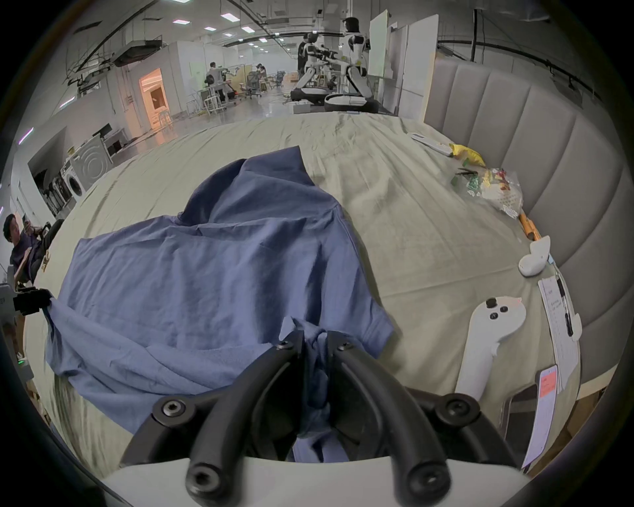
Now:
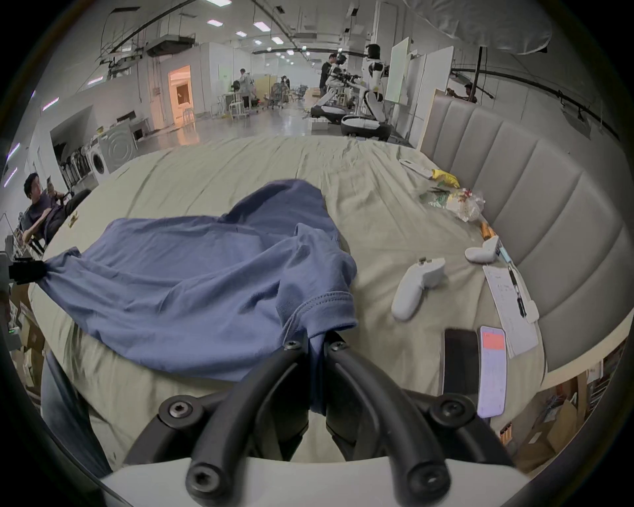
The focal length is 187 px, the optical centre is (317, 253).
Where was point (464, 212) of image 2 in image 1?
[508, 204]
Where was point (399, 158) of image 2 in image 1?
[406, 132]
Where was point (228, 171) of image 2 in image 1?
[185, 174]
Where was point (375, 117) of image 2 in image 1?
[361, 93]
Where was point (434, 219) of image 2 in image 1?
[477, 216]
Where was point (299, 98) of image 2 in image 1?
[278, 85]
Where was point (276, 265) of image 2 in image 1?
hidden
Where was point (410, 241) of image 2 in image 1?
[462, 262]
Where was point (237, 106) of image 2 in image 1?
[213, 100]
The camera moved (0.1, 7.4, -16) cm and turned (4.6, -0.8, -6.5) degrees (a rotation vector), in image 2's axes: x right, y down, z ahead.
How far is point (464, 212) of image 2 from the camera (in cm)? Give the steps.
Same point in image 1: (508, 204)
Lens distortion: too large to triangulate
Depth ≈ 38.4 cm
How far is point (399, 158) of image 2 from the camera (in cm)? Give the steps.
Same point in image 1: (406, 132)
Lens distortion: too large to triangulate
Depth ≈ 68.3 cm
